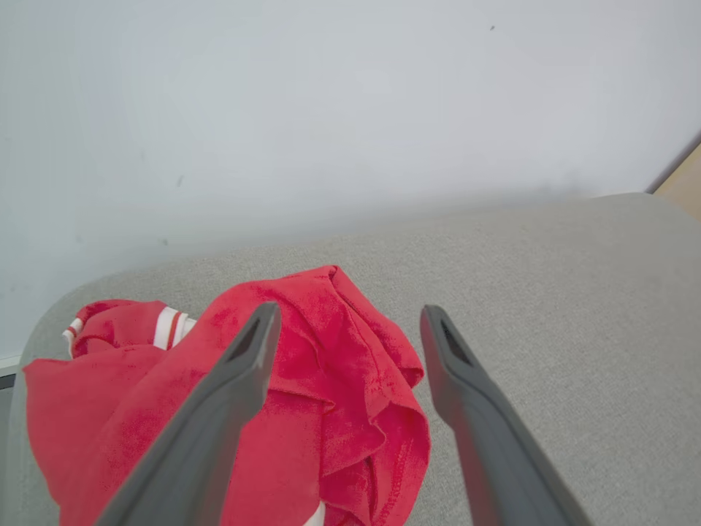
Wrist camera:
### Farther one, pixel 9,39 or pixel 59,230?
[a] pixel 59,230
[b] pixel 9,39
a

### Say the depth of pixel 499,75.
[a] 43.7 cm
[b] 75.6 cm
a

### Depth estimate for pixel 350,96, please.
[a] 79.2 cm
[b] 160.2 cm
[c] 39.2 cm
c

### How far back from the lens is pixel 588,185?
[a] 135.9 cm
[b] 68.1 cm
b

